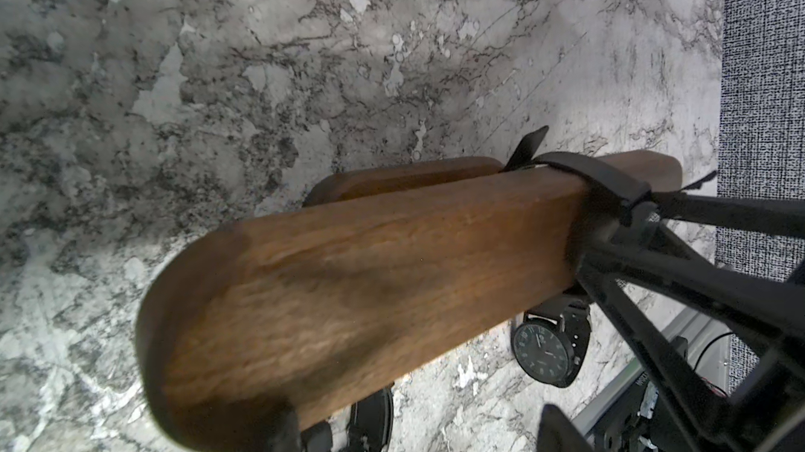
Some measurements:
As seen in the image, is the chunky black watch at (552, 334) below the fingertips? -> no
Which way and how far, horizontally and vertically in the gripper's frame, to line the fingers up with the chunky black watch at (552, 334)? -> right 0.090 m / down 0.100 m
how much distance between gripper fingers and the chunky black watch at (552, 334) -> about 0.185 m
